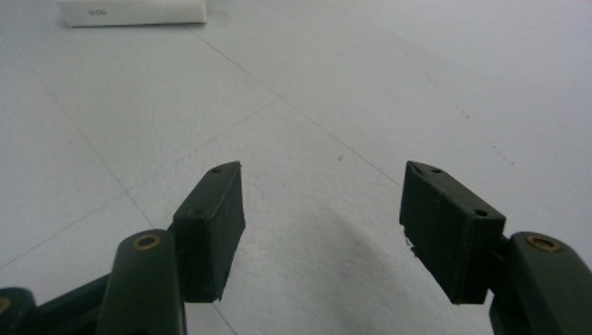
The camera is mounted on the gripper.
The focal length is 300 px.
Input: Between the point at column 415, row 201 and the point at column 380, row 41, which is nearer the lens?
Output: the point at column 415, row 201
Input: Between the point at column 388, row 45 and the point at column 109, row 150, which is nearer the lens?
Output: the point at column 109, row 150
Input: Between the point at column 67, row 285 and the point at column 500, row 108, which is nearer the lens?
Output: the point at column 67, row 285
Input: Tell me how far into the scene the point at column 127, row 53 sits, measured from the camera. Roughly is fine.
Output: 19 cm
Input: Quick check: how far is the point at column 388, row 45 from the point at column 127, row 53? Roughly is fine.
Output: 17 cm
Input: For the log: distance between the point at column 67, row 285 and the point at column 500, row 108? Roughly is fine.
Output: 23 cm
